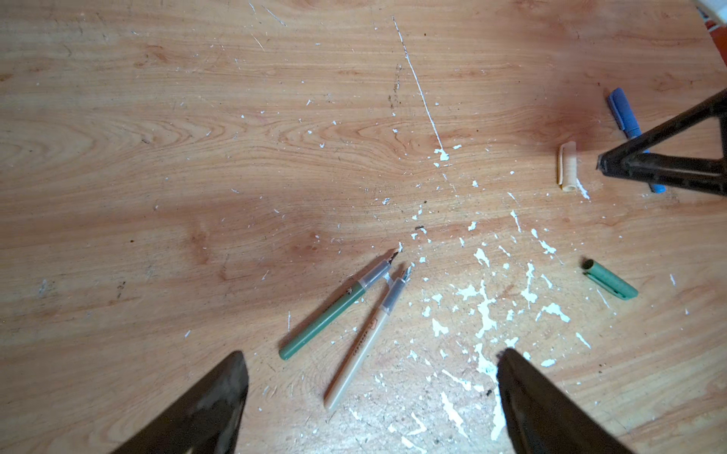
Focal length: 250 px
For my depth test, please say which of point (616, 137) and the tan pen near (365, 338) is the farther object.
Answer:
Point (616, 137), by depth.
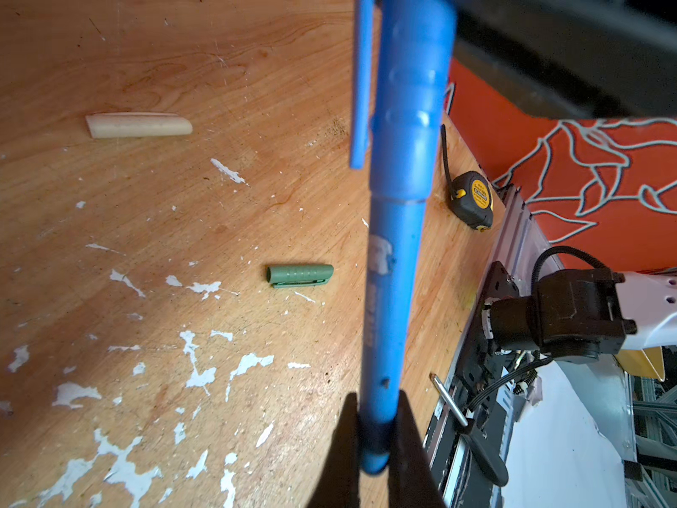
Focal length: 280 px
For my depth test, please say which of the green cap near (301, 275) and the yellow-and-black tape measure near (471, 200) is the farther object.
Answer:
The yellow-and-black tape measure, by depth.
